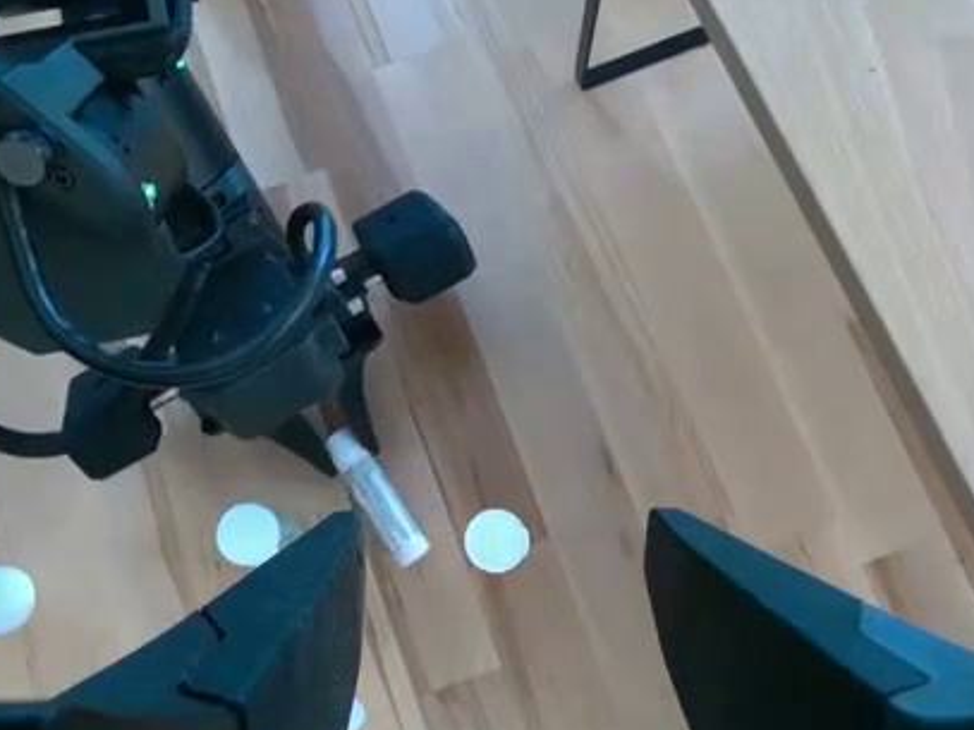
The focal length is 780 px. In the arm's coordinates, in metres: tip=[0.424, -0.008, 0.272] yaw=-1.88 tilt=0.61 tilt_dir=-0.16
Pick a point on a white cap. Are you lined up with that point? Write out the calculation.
White cap: pixel (494, 530)
Where the gripper would land if it went straight down: (525, 583)
Offset right in the image ~ -0.013 m
Offset up in the image ~ 0.020 m
Image right, in the arm's axes = (cos(yaw), sin(yaw)) = (cos(-1.88), sin(-1.88)) = (-0.304, -0.953)
Image up, in the arm's axes = (-sin(yaw), cos(yaw)) = (0.953, -0.304)
Move = offset right * image right + offset up * image up = -0.013 * (-0.304, -0.953) + 0.020 * (0.953, -0.304) = (0.023, 0.006) m
Target = tip + move = (0.424, -0.008) + (0.023, 0.006) = (0.447, -0.002) m
Length of the move = sqrt(0.023**2 + 0.006**2) = 0.024 m
Lined up (within 0.02 m)? 0.024 >= 0.02, so no
